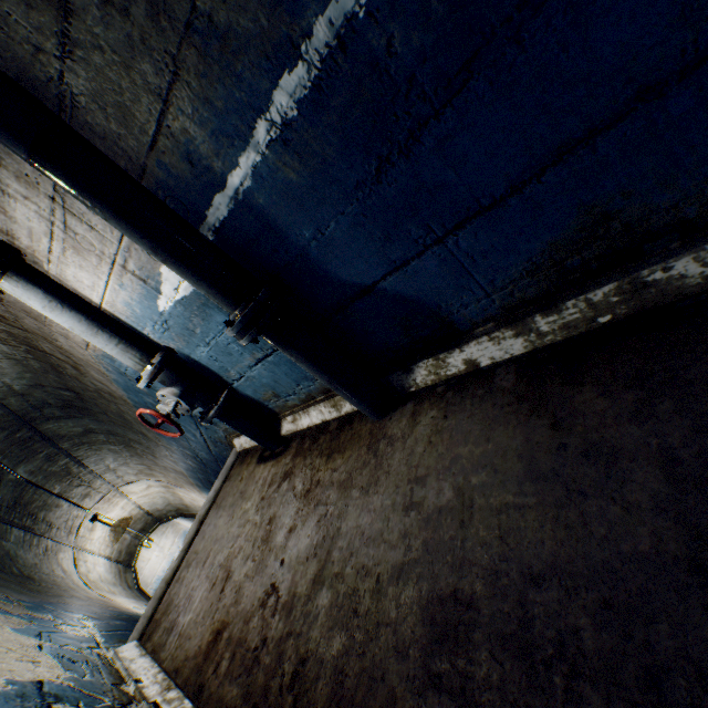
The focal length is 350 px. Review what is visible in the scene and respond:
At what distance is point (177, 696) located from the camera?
1.75 meters

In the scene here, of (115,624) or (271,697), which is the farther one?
(115,624)

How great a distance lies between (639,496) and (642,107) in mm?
975

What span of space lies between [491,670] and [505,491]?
1.55ft

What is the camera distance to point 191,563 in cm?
275

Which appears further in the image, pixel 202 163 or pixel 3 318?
pixel 3 318

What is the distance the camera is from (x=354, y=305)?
1.68 m

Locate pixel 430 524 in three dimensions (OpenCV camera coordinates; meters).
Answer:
(0.29, 0.64, 1.33)

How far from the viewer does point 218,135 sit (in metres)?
1.25

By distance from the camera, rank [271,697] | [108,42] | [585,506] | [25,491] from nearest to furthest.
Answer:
[585,506], [108,42], [271,697], [25,491]

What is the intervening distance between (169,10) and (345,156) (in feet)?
2.03

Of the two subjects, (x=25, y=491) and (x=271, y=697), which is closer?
(x=271, y=697)

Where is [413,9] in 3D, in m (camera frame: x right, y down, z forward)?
(0.14, -0.84, 0.87)

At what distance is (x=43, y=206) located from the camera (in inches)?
70.6

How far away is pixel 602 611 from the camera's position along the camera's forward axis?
0.83m

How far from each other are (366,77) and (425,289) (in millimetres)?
750

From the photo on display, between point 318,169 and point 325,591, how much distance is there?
1.68 m

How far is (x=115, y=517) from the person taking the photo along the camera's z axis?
19.4 ft

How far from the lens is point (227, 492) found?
10.2ft

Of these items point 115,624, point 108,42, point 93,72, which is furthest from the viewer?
point 115,624

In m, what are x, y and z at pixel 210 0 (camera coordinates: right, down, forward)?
(-0.39, -0.97, 0.97)

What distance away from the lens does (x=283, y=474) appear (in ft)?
8.23

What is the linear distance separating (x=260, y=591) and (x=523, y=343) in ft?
5.93
